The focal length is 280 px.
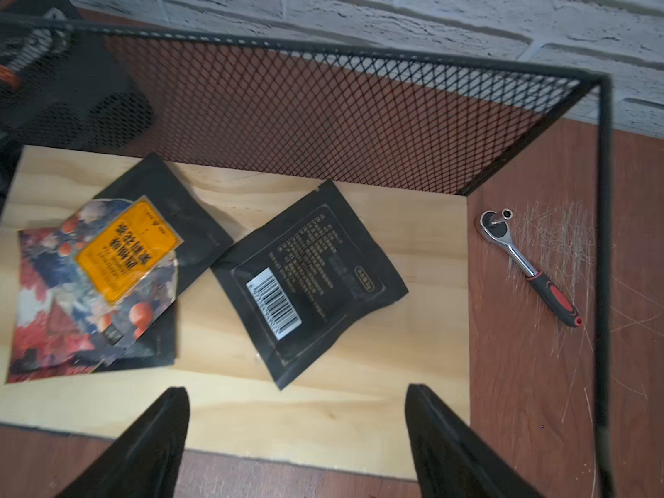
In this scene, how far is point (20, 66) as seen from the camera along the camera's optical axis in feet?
0.86

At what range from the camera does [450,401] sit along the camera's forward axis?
161mm

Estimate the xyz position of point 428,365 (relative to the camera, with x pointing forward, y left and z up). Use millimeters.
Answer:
(163, -52, -60)

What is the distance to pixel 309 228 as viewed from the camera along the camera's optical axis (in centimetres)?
16.8

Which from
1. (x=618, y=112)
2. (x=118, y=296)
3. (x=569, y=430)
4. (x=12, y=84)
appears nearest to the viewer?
(x=118, y=296)

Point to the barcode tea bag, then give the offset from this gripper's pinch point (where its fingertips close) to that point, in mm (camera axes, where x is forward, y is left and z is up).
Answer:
[310, 280], offset (66, 3, 33)

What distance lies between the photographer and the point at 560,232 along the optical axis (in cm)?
38.8

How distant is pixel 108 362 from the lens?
0.446 ft

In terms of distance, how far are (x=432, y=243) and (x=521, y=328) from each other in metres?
0.26

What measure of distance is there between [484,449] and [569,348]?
373mm

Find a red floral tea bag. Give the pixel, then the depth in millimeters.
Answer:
(42, 344), 136 millimeters

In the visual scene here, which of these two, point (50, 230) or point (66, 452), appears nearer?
point (50, 230)

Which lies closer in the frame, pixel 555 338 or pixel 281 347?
pixel 281 347

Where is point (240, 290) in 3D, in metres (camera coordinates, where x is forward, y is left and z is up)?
(0.157, 0.054, -0.022)

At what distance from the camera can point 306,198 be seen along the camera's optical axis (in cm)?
17.2

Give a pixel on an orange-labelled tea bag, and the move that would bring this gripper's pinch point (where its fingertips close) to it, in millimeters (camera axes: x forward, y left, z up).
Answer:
[125, 255], offset (49, 106, 46)

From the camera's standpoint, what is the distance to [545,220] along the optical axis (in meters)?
0.39

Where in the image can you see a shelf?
(431, 379)

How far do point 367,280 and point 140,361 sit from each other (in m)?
0.13

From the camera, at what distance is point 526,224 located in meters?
0.38

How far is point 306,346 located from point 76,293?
130mm
